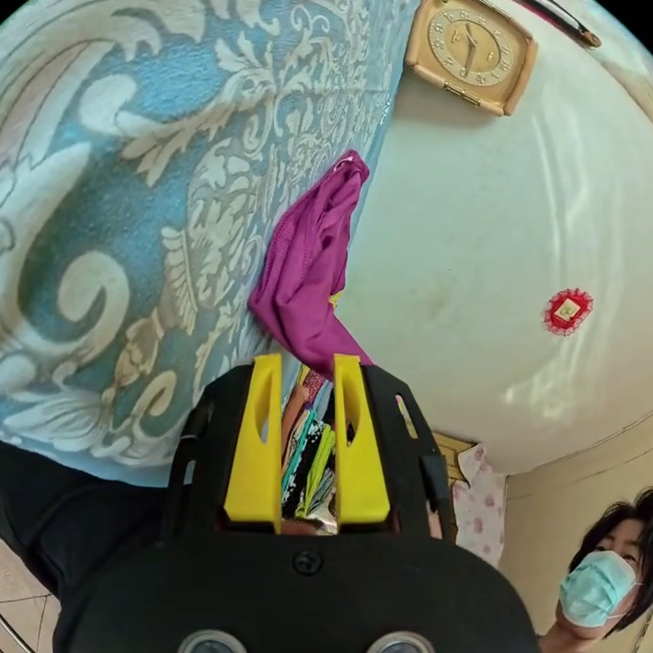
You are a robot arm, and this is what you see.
> What is the Euclidean distance between pixel (509, 392) and pixel (403, 189), in metres? Digits only.
1.691
> what depth is pixel (478, 546) at
Give it in metres. Digits only.
1.598
> Based on this photo, what's the distance between pixel (107, 198) and pixel (225, 350), in metres? Digits only.
0.139
> Say which is nearer to the lens: pixel (131, 342) or pixel (225, 350).
pixel (131, 342)
> Find how much deeper pixel (518, 459) is than pixel (509, 392) in this image. Give it in metres. Digits only.
0.752
> Need depth of pixel (107, 198) from the camera. Give it in metres. Digits only.
0.043
> How far is pixel (478, 546) located from pixel (131, 342), in metres? Digits only.
2.934
> how far away is pixel (403, 189) from the camera in this shot
Give it in metres. Digits only.
1.029
